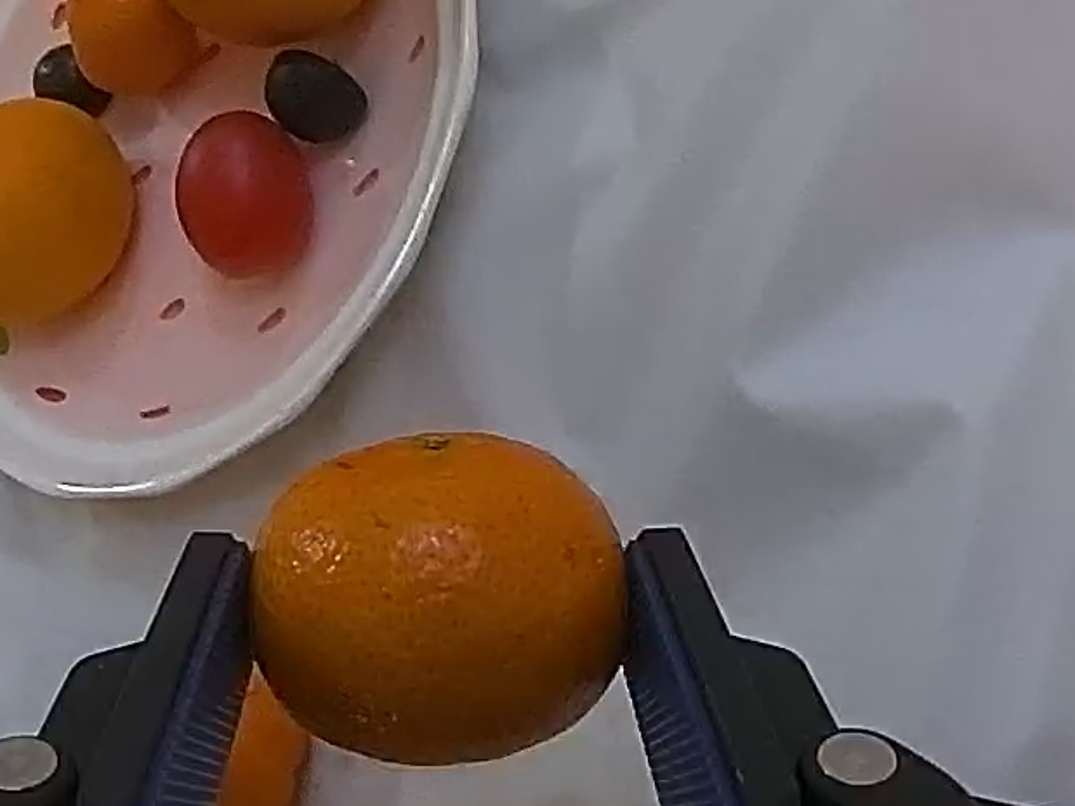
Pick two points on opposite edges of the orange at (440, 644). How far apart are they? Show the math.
Real span ≈ 3.6 cm
Edges: (430, 432), (447, 767)
Span in the image = √((447 - 430)² + (767 - 432)²) = 335 px
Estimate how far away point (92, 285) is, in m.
0.271
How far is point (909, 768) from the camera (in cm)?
7.2
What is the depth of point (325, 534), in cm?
10.7
